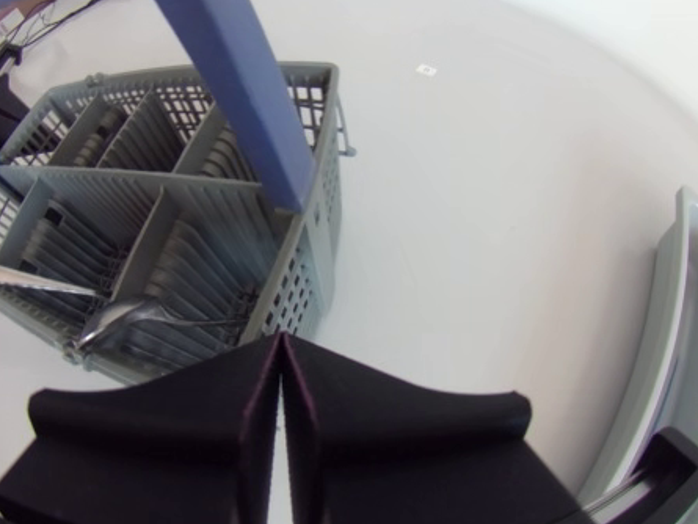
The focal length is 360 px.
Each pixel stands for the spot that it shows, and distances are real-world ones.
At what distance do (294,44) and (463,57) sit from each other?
191 millimetres

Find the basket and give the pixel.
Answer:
[300, 218]

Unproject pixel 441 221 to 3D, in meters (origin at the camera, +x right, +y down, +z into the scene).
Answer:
(0.066, -0.027, 0.245)

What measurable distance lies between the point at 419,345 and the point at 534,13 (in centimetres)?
51.9

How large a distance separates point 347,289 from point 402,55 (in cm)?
26.2

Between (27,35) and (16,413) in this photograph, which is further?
(27,35)

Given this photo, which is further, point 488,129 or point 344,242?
point 488,129

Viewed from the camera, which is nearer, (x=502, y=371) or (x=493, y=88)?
(x=502, y=371)

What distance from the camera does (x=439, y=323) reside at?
0.706ft

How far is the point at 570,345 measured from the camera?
0.669 feet

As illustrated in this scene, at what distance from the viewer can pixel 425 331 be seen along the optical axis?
21.3 centimetres

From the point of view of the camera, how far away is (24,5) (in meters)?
0.90

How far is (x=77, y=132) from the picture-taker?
0.577ft

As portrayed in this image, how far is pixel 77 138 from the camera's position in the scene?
17.7 centimetres

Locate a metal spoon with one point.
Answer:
(119, 316)

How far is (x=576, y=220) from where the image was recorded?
0.24m

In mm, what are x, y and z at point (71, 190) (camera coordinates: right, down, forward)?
(-163, -42, 162)

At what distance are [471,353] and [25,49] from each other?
1162 millimetres

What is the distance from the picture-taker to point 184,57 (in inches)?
14.12
